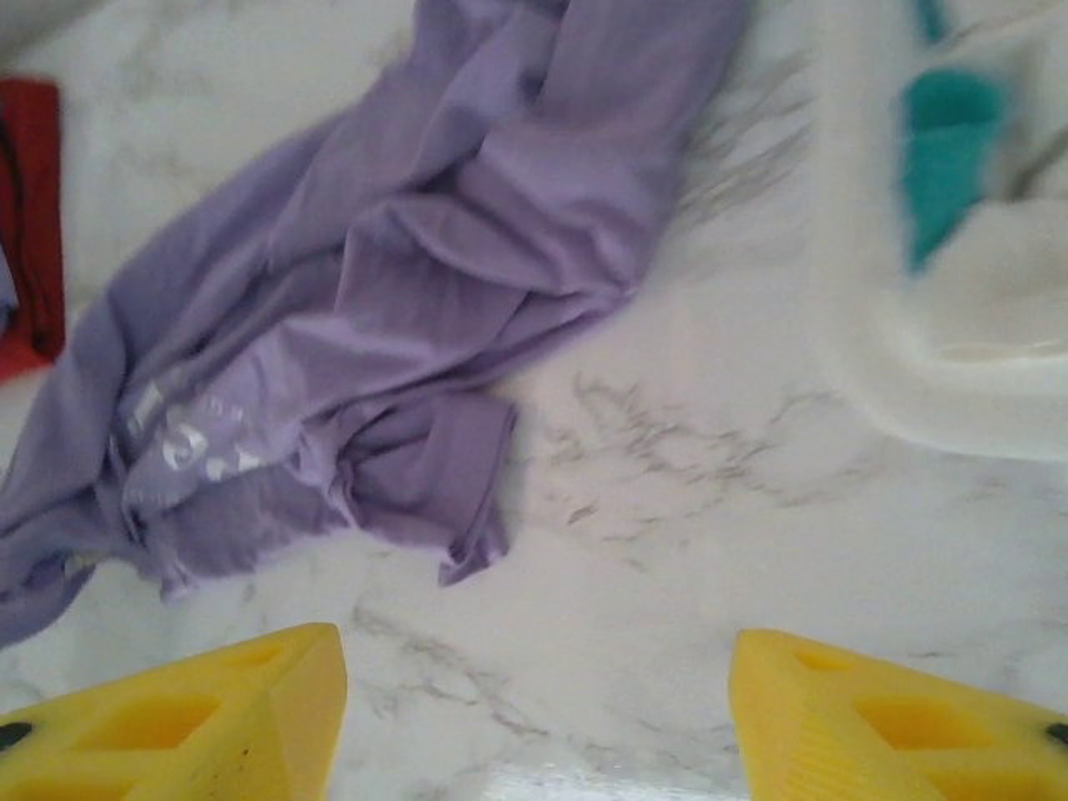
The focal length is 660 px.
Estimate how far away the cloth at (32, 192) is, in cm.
49.1
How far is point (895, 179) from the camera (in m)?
0.19
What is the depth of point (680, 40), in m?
0.26
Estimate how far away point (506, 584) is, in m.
0.32
